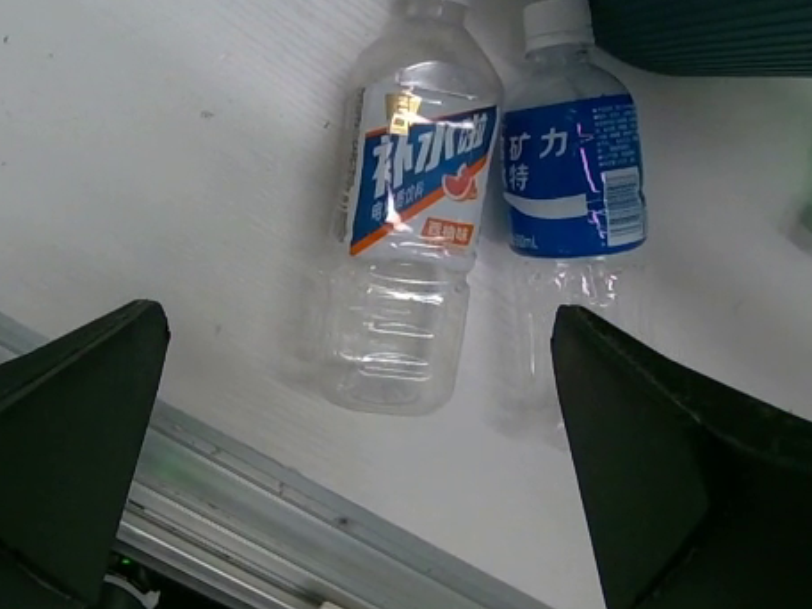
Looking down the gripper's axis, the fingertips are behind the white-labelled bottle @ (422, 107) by 14.0cm.
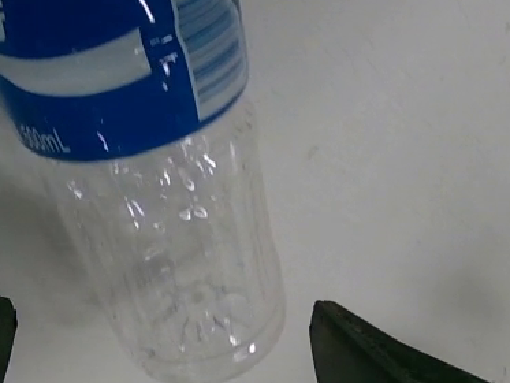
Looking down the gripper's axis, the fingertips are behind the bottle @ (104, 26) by 1.8cm.
